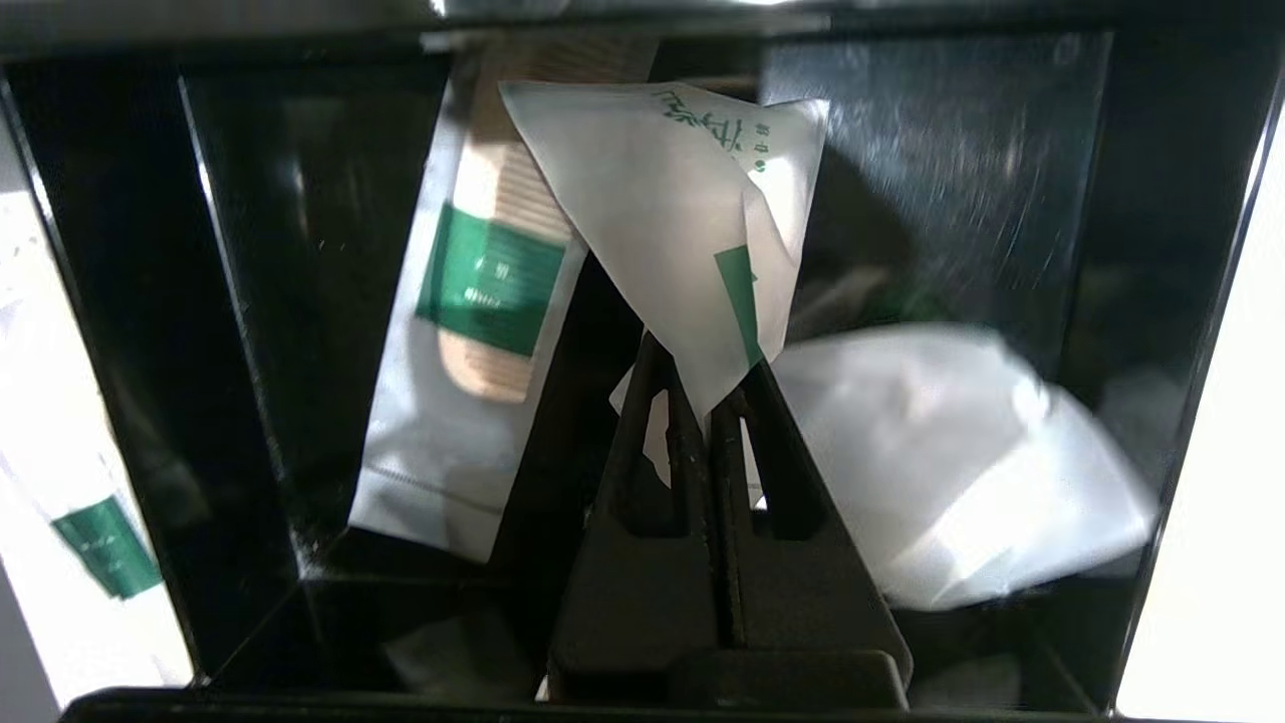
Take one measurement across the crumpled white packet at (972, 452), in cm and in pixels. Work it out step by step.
Physical size ≈ 5.5 cm
Endpoints: (911, 325), (1036, 584)
Size in the image = √((1036 − 911)² + (584 − 325)²) = 288 px
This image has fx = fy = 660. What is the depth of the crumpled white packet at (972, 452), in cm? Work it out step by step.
Distance = focal length × physical size / size in the image = 660 × 5.5 / 288 = 12.6 cm
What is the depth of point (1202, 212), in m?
0.11
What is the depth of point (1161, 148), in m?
0.12
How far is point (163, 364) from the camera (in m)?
0.14
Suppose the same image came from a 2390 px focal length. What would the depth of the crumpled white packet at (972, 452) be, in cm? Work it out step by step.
Distance = focal length × physical size / size in the image = 2390 × 5.5 / 288 = 45.6 cm
